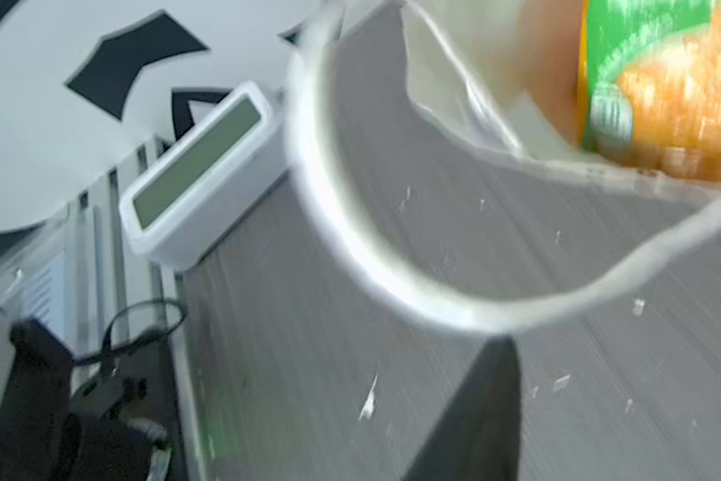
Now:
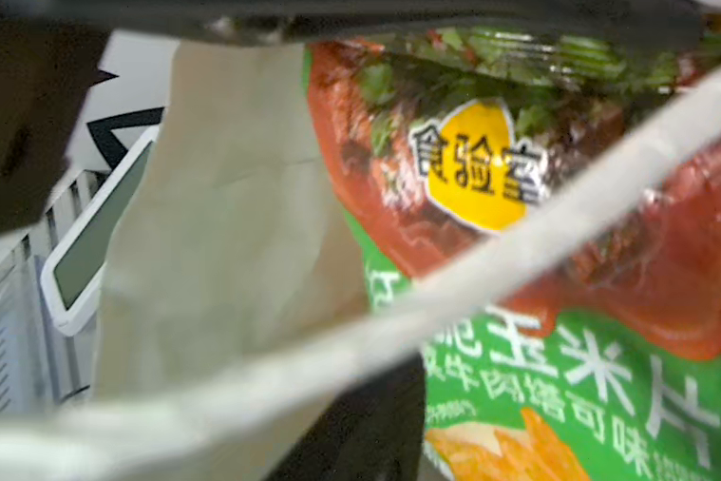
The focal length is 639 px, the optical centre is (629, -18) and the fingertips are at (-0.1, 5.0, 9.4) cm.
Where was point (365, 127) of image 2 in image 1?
out of view
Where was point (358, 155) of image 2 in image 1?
out of view
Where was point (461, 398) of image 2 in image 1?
[664, 13]
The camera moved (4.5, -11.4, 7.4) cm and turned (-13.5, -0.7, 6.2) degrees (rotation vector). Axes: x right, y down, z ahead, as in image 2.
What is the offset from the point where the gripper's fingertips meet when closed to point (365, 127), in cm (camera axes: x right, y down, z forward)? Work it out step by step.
Same point in image 1: out of view, so can't triangulate
Depth ~ 12.5 cm
Right of the camera = (x - centre x) * depth / focal length = (365 - 629) * 12.5 / 639 = -5.2 cm
Down from the camera = (y - centre y) * depth / focal length = (127 - (-18)) * 12.5 / 639 = 2.8 cm
Offset = (right, down, depth) - fingertips = (-5.2, 2.8, 12.5) - (-0.1, 5.0, 9.4) = (-5.1, -2.2, 3.1) cm
Between the fingers? no
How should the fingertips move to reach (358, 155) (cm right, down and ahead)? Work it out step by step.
Same point in image 1: out of view, so can't triangulate
Depth ~ 12.5 cm
Right of the camera ~ -5.3 cm
Down from the camera ~ 3.2 cm
Offset = (right, down, depth) - fingertips = (-5.3, 3.2, 12.5) - (-0.1, 5.0, 9.4) = (-5.2, -1.8, 3.1) cm
Between the fingers? no
